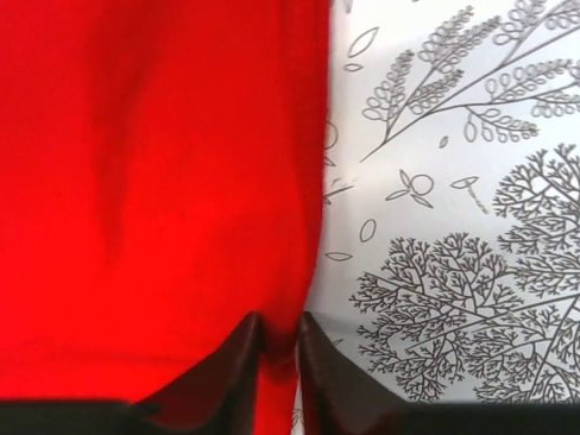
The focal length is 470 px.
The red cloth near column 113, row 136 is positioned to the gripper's left.
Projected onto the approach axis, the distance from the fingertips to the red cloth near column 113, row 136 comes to 4 centimetres.
